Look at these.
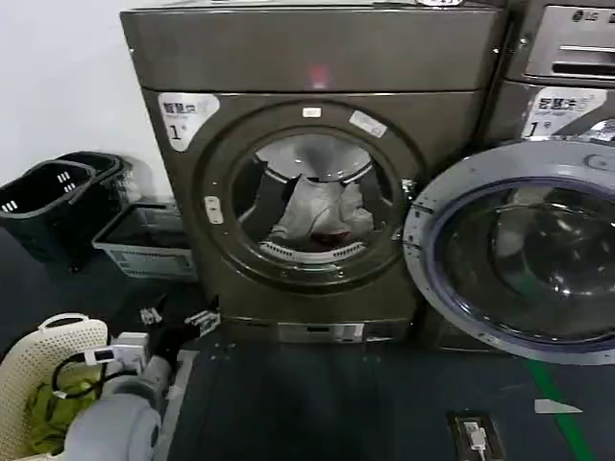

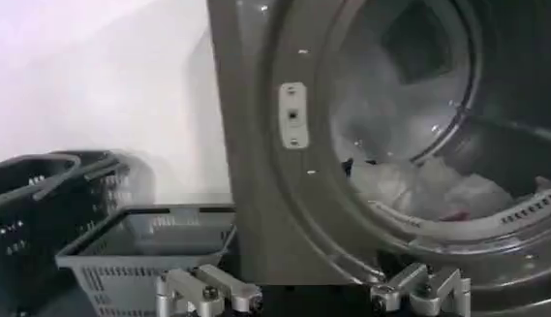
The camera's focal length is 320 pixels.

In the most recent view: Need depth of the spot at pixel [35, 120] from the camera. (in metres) 0.168
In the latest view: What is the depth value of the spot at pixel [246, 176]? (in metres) 0.057
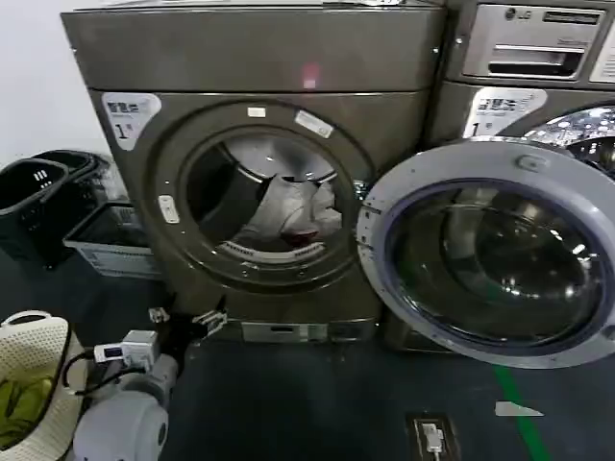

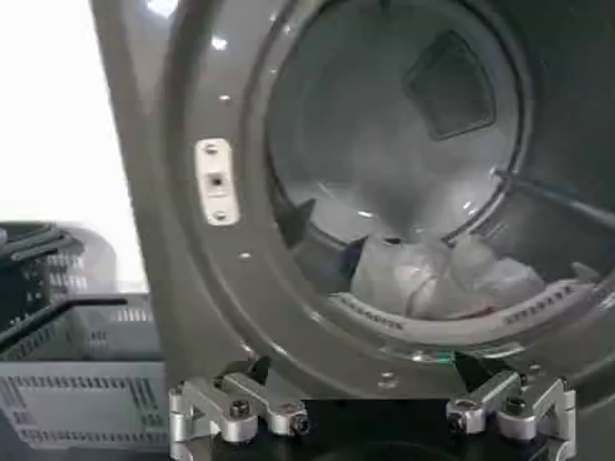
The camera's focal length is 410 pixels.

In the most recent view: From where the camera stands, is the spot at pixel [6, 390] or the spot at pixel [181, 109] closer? spot at pixel [181, 109]
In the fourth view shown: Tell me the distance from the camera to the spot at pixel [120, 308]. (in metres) 0.146
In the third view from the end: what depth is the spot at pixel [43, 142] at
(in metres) 0.172
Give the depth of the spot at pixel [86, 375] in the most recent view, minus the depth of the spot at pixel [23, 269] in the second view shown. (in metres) -0.022
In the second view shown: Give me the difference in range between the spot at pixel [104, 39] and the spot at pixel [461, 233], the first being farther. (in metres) 0.089
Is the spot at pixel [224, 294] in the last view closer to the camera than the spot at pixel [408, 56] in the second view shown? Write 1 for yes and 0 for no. 1
